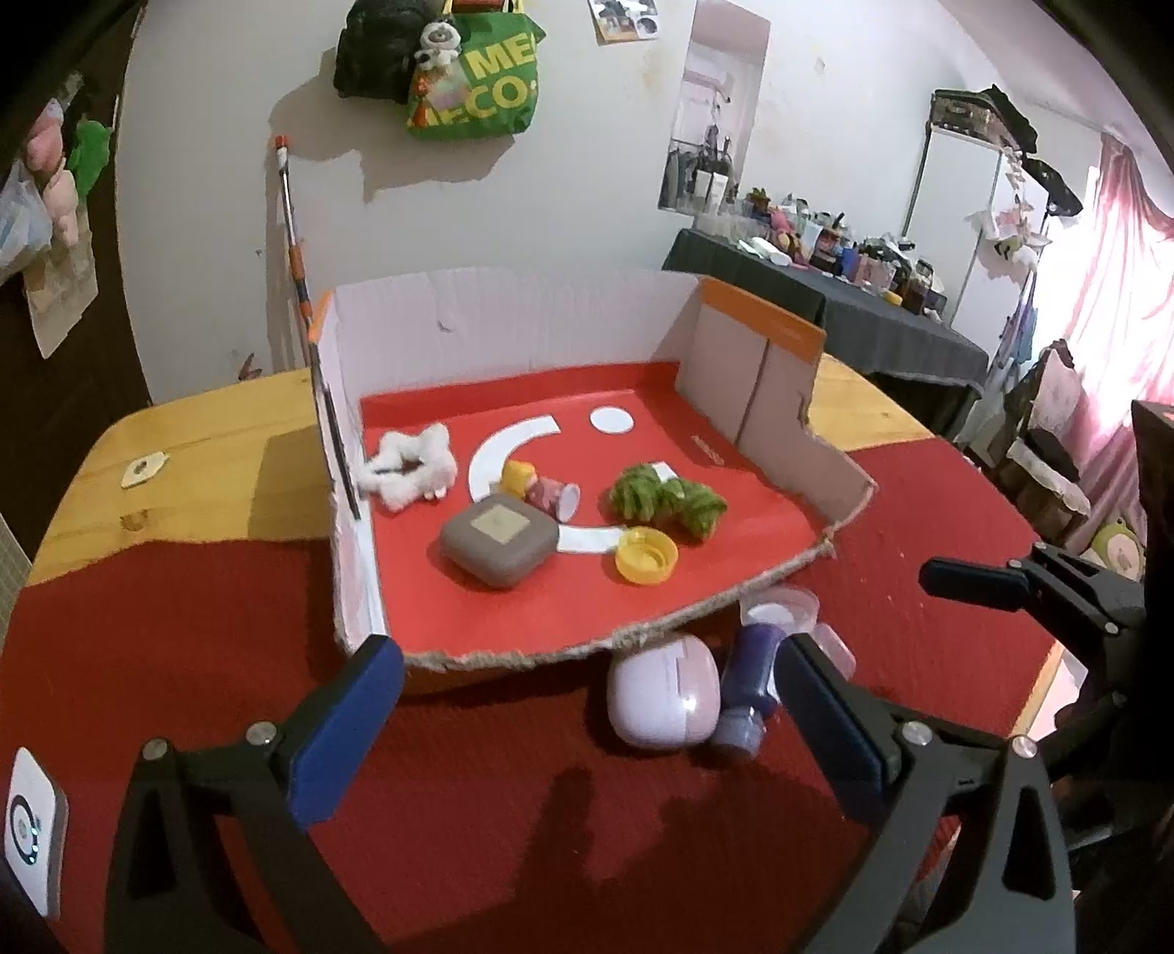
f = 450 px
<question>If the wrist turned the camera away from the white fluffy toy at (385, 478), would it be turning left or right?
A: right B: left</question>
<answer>A</answer>
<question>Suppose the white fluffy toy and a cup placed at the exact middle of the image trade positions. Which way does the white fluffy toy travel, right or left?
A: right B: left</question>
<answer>A</answer>
